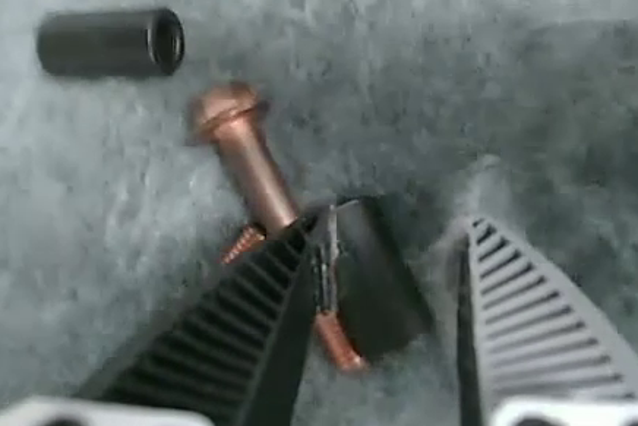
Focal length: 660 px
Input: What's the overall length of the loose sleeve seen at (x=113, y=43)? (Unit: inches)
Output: around 1.5in
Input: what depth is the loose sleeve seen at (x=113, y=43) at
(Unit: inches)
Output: around 6.6in
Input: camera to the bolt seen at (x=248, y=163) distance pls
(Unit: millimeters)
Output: around 161mm
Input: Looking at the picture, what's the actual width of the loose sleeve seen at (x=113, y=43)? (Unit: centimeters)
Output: around 1.7cm
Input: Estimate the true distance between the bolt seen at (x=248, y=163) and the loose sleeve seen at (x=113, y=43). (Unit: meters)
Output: around 0.046m
